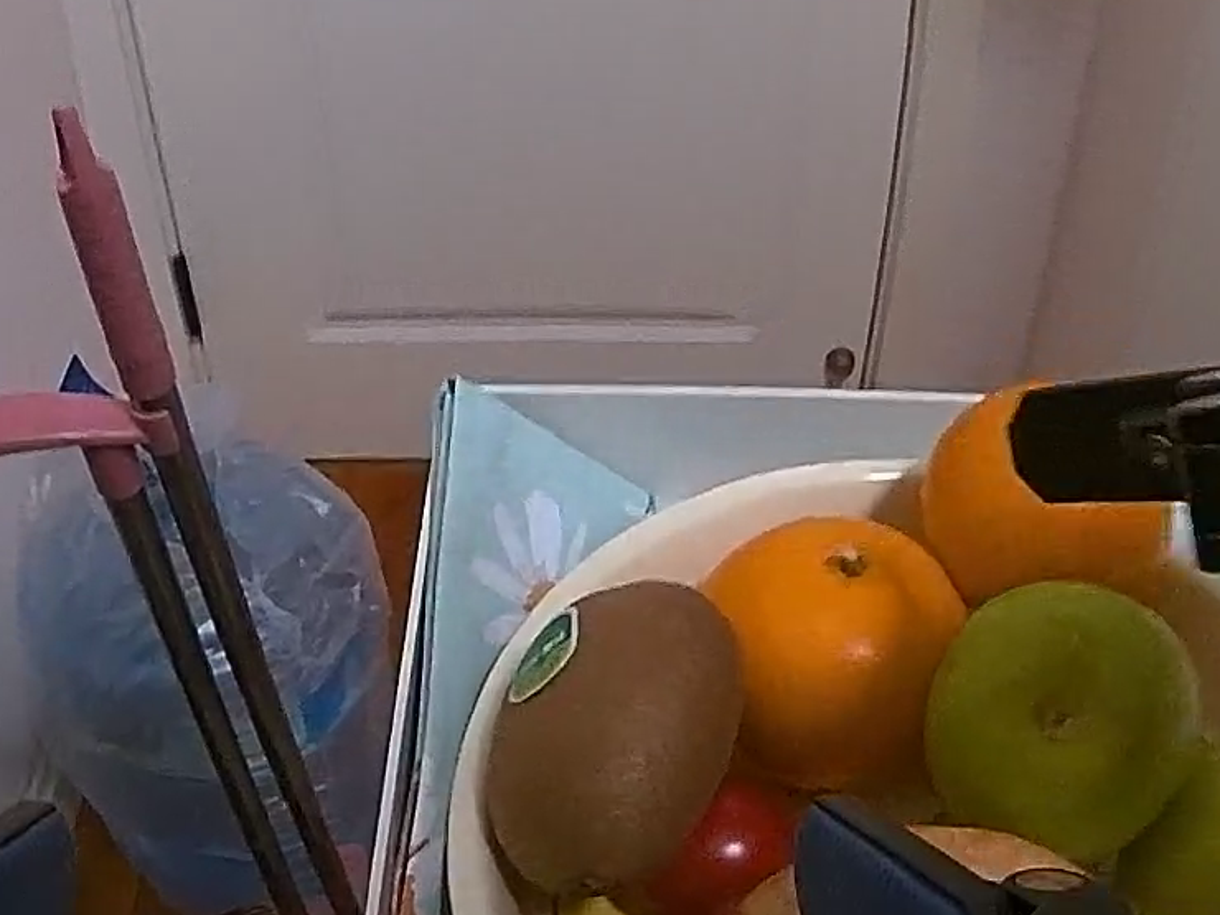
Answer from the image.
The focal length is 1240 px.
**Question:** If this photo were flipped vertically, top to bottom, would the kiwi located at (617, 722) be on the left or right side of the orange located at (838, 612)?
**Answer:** left

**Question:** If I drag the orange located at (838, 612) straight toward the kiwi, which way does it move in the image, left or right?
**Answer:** left

